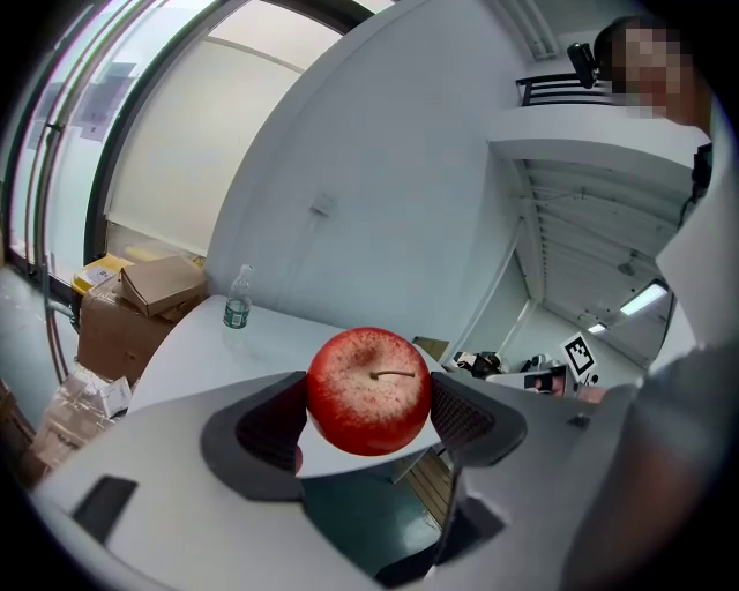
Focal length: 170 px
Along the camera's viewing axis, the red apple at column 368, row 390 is 0.073 metres out.
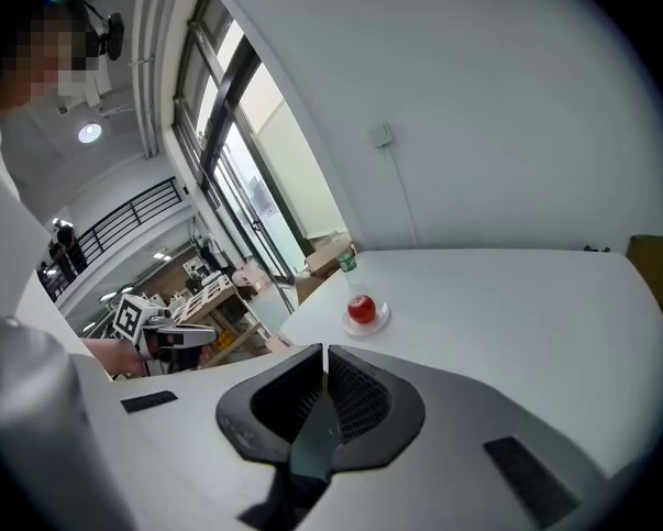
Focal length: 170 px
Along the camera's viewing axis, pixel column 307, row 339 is 0.471 metres out.
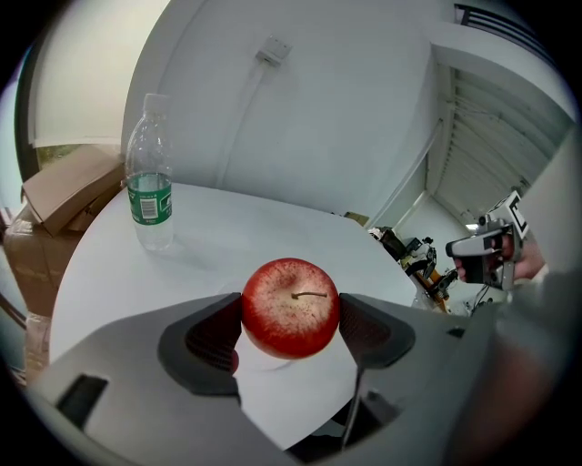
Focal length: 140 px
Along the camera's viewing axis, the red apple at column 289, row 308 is 0.070 metres out.
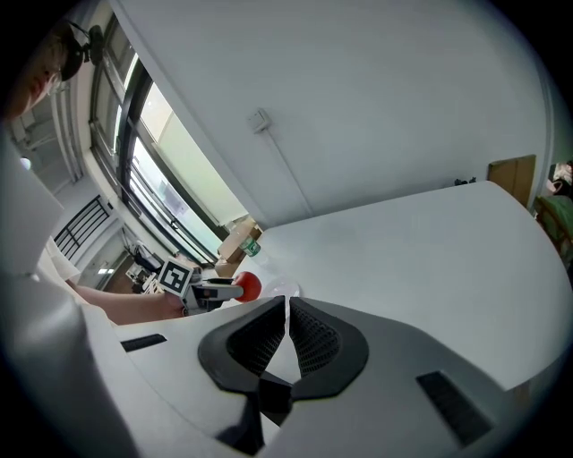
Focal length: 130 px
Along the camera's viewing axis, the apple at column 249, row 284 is 0.299 metres out.
